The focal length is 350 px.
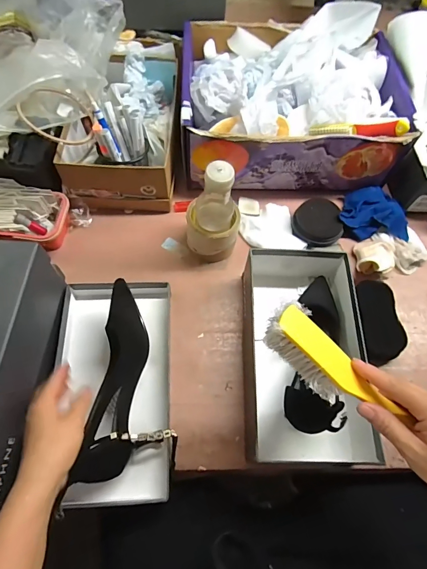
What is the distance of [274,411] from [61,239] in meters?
0.460

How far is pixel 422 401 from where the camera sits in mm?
316

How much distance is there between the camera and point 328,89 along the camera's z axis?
1.982 ft

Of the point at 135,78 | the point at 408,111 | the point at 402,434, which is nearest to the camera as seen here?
the point at 402,434

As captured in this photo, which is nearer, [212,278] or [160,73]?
[212,278]

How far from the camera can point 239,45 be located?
70.1cm

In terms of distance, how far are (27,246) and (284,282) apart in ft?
1.343

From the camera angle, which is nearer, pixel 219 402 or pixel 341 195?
pixel 219 402

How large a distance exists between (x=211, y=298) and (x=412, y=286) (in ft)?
1.173

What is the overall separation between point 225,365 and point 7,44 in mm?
658

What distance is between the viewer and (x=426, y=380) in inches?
21.21

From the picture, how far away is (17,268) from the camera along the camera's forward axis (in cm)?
39.2

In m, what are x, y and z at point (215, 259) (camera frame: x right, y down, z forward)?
(0.004, -0.044, 0.617)

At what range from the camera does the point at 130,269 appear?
609 mm

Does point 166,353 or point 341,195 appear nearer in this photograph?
point 166,353

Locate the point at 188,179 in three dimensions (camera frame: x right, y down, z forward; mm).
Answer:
(-47, -198, 657)

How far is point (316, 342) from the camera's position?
1.148 ft

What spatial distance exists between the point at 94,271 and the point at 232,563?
452 millimetres

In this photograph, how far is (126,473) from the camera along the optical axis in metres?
0.465

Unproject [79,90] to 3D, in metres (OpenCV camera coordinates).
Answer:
(-0.230, -0.334, 0.598)

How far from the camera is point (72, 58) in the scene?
1.830 feet

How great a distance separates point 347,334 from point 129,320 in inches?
12.72

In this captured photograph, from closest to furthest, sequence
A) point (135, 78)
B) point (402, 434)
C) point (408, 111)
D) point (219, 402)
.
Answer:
1. point (402, 434)
2. point (219, 402)
3. point (408, 111)
4. point (135, 78)
